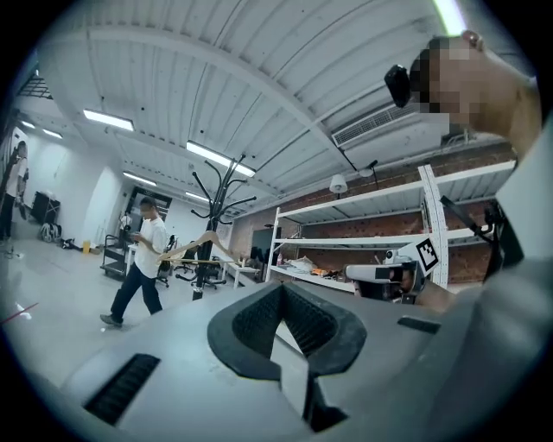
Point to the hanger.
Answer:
[194,251]

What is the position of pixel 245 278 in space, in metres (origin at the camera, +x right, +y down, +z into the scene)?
(-0.930, 1.686, 3.479)

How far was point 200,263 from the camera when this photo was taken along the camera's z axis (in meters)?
0.579

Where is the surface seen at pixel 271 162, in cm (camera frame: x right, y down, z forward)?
(-13.1, -112.1, 244.2)

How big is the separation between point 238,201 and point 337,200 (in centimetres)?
114.4

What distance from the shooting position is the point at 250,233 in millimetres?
4265

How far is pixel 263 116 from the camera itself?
1465 millimetres

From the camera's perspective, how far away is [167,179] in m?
3.405

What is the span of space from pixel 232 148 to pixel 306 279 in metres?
2.404

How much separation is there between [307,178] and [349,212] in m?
1.449

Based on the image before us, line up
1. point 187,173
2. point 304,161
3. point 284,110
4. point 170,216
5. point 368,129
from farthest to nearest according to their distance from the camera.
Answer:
point 170,216 > point 187,173 > point 304,161 > point 284,110 > point 368,129

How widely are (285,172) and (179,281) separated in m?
3.766

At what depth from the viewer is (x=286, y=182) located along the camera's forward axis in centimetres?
306.3

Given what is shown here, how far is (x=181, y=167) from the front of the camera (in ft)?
9.314

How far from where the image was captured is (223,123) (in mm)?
1603

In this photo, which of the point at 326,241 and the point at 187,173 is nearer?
the point at 326,241

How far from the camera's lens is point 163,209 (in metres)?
4.395

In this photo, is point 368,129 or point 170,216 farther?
point 170,216
